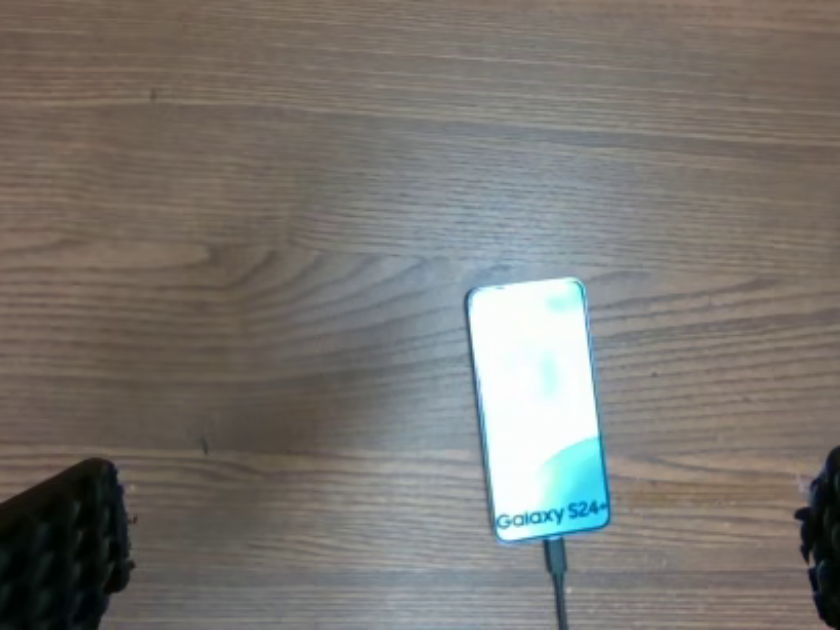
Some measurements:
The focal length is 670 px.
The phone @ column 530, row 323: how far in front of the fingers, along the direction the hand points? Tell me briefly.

Roughly 29.0 centimetres.

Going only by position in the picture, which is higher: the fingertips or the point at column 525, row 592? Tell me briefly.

In the picture, the fingertips appear higher than the point at column 525, row 592.

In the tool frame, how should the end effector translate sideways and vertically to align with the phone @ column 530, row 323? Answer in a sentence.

Shift 5.2 centimetres to the right and 14.8 centimetres down.

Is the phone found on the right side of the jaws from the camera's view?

yes

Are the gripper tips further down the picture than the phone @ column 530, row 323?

Yes.

